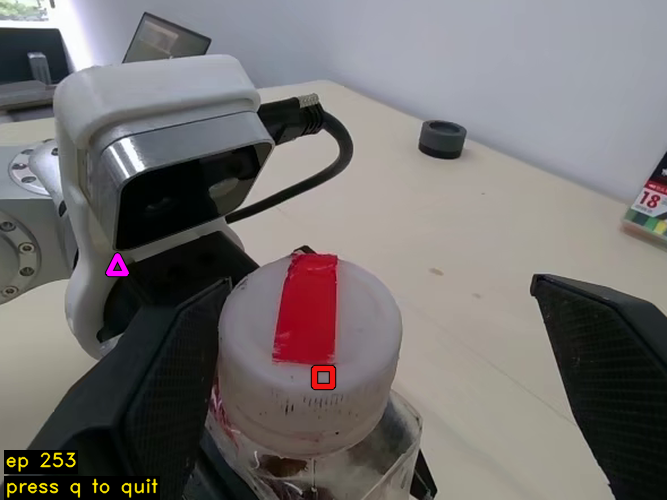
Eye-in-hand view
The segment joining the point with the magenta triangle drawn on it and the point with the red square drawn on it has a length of 9.2 cm.
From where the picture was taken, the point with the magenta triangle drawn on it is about 14.4 cm away.
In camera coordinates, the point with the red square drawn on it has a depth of 8.5 cm.
